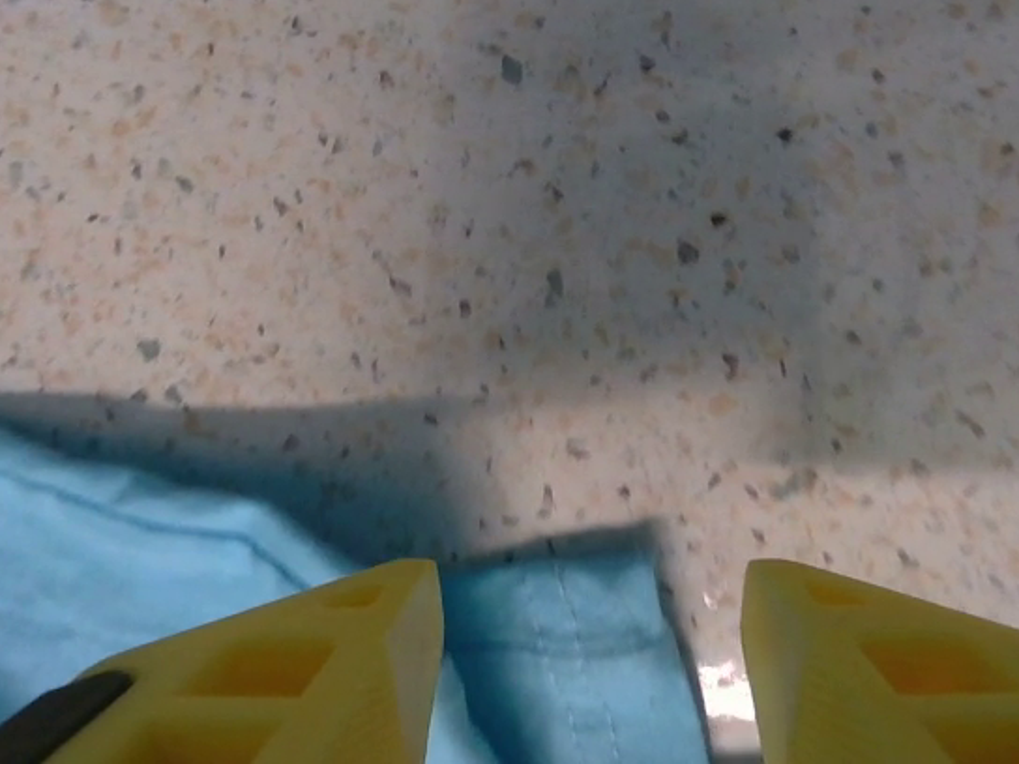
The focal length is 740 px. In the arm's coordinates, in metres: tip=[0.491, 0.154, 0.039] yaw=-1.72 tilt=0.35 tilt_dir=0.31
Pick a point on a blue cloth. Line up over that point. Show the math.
Blue cloth: at (103, 558)
Spot straight below the gripper: (613, 519)
Gap right in the image ~ -0.095 m
Gap up in the image ~ -0.014 m
Image right, in the arm's axes = (cos(yaw), sin(yaw)) = (cos(-1.72), sin(-1.72)) = (-0.149, -0.989)
Image up, in the arm's axes = (-sin(yaw), cos(yaw)) = (0.989, -0.149)
Move = gap right * image right + gap up * image up = -0.095 * (-0.149, -0.989) + (-0.014) * (0.989, -0.149) = (0.000, 0.096) m
New position = tip + move = (0.491, 0.154) + (0.000, 0.096) = (0.491, 0.250) m
Distance to move = sqrt(0.000**2 + 0.096**2) = 0.096 m
Already lined up (within 0.02 m)? 0.096 >= 0.02, so no
